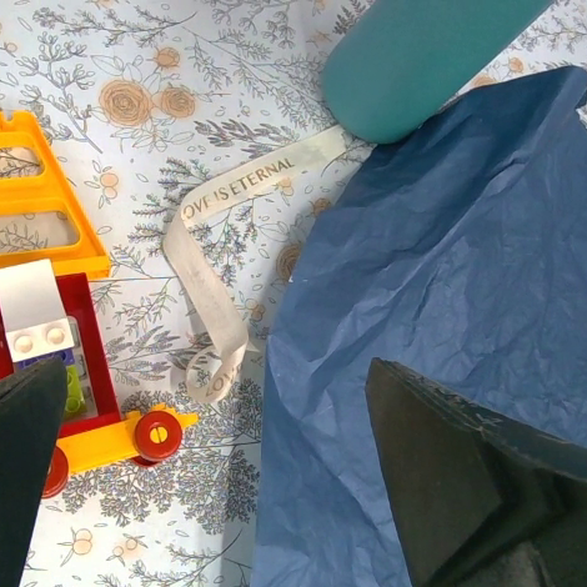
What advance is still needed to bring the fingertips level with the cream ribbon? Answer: Around 29.9 cm to go.
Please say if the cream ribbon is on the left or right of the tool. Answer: I'm going with right.
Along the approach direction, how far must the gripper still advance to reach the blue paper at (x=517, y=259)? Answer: Around 24.7 cm to go.
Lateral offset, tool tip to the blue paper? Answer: That's 25.7 cm to the right.
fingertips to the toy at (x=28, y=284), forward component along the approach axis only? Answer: Approximately 11.6 cm.
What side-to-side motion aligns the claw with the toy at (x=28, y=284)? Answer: That's 10.5 cm to the left.
